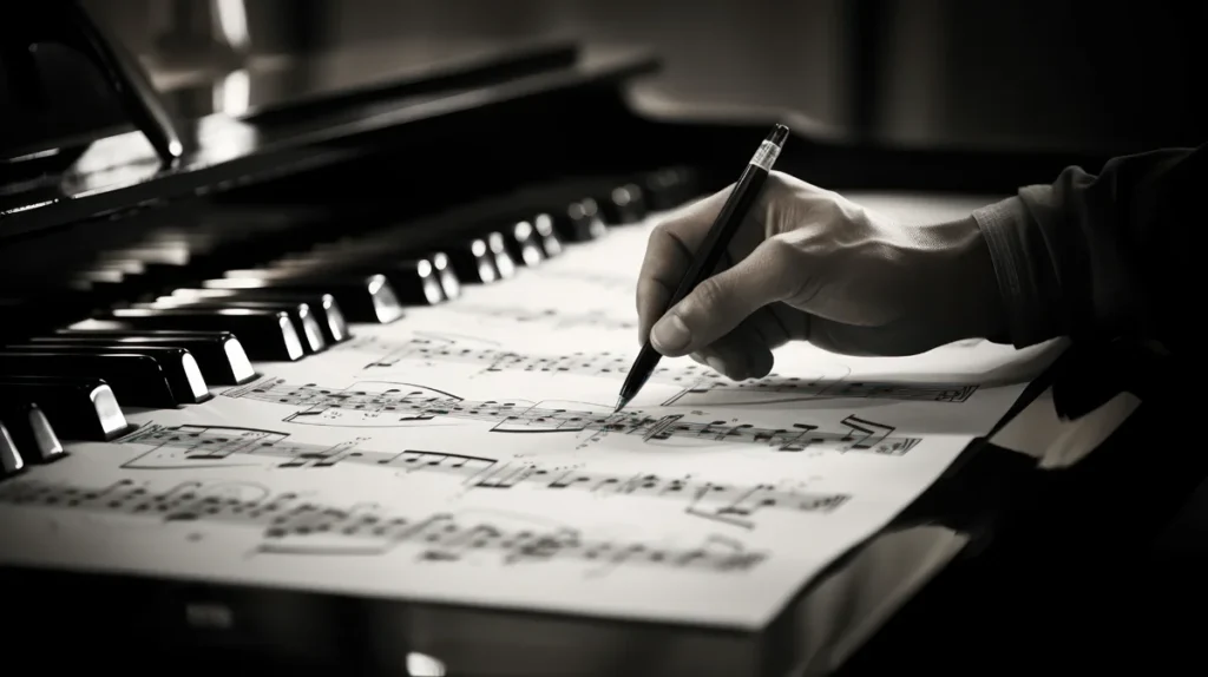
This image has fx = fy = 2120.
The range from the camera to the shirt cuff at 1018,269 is 83 centimetres.
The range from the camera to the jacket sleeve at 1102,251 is 82 centimetres.
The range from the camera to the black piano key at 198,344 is 81 centimetres.
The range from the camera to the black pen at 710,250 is 82 centimetres.
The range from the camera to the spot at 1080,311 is 83 centimetres.
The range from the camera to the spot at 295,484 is 69 centimetres.
